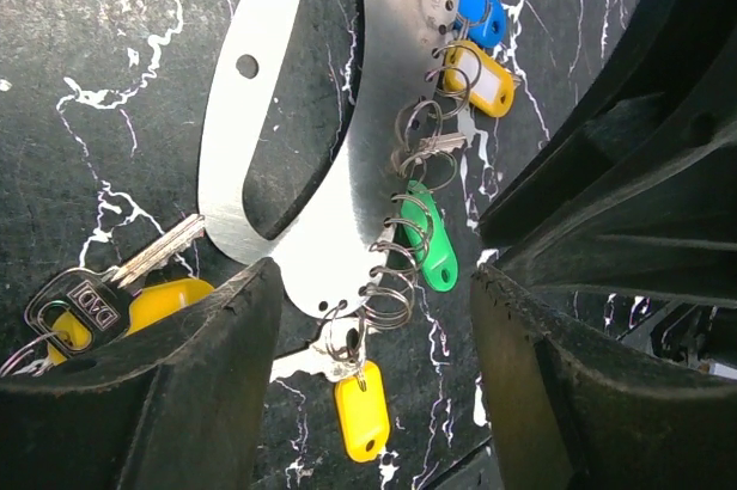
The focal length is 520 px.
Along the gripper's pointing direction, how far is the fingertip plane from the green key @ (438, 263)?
Approximately 1.8 in.
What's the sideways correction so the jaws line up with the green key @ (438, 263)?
1.1 in right.
